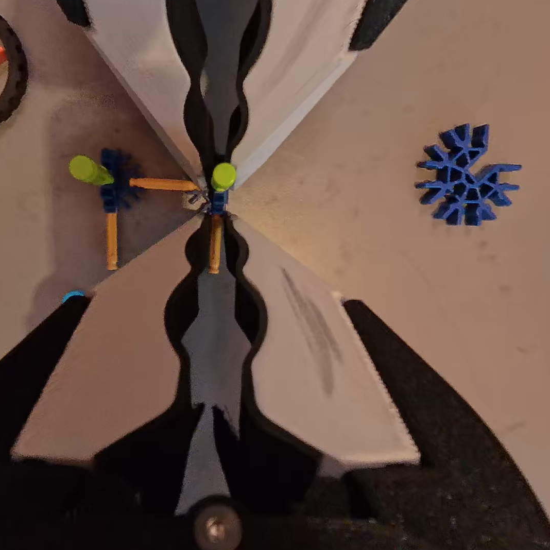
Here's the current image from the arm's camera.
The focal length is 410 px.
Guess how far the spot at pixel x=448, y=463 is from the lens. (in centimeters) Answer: 6.8
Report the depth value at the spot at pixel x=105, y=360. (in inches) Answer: 3.0
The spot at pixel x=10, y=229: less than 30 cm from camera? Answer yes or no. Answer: Yes.
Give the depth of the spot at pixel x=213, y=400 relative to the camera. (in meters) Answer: 0.163
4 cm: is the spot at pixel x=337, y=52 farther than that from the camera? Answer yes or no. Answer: Yes.
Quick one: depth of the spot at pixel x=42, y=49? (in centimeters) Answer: 13.3
